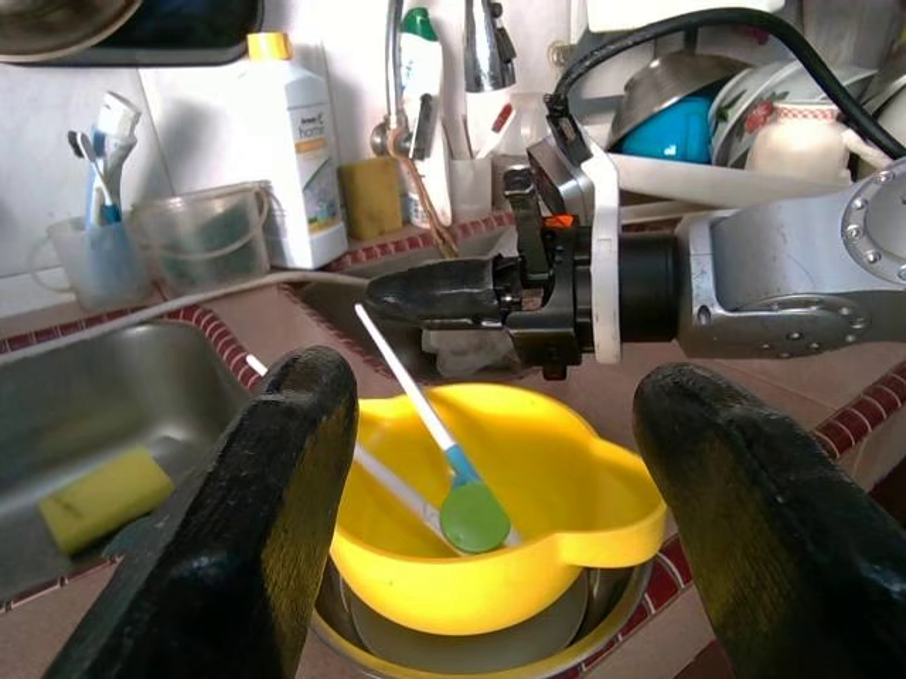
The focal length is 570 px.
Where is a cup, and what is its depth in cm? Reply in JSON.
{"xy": [105, 269], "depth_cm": 53.0}
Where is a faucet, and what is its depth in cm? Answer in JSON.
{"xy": [489, 55], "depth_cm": 54.4}
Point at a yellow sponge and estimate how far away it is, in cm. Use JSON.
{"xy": [123, 488], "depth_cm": 51.3}
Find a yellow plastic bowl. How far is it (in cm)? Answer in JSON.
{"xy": [583, 502], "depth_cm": 22.5}
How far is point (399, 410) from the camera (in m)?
0.26
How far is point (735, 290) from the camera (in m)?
0.21
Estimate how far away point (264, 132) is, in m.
0.56
